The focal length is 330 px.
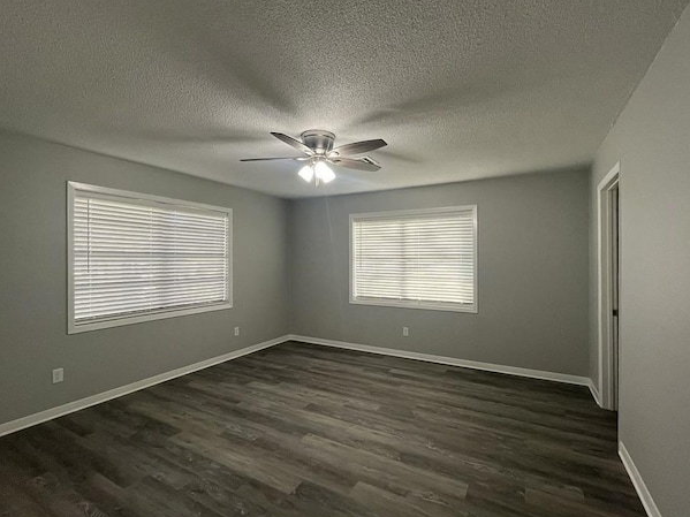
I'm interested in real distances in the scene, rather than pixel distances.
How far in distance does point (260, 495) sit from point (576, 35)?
298cm

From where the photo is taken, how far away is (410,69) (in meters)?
1.81

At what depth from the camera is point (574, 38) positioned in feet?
5.04

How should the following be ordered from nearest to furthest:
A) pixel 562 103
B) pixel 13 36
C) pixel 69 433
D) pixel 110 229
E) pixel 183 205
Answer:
pixel 13 36 < pixel 562 103 < pixel 69 433 < pixel 110 229 < pixel 183 205

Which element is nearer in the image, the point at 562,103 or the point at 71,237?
the point at 562,103

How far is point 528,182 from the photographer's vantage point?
13.4 ft

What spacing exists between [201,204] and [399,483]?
384cm

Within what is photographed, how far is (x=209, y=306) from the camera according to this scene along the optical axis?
15.1 feet

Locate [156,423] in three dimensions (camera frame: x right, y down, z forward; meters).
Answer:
(-1.66, 1.45, 2.97)

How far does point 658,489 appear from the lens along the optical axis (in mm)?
1731

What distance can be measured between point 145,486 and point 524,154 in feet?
13.4

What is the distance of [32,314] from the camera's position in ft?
9.70

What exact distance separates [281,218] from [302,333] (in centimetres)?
204

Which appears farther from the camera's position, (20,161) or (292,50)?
(20,161)

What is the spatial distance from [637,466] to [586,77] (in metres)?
2.36

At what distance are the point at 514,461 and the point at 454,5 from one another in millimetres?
2772

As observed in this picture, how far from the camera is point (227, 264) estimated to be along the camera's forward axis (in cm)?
485

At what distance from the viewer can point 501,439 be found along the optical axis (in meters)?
2.65

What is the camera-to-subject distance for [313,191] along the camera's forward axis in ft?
16.9

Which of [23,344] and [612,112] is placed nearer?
[612,112]

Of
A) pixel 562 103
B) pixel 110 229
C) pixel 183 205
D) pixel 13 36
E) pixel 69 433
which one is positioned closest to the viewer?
pixel 13 36

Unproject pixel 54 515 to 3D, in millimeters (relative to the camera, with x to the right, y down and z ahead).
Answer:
(-1642, 1454, 1916)

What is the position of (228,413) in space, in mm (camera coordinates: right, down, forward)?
(-1088, 1457, 3146)
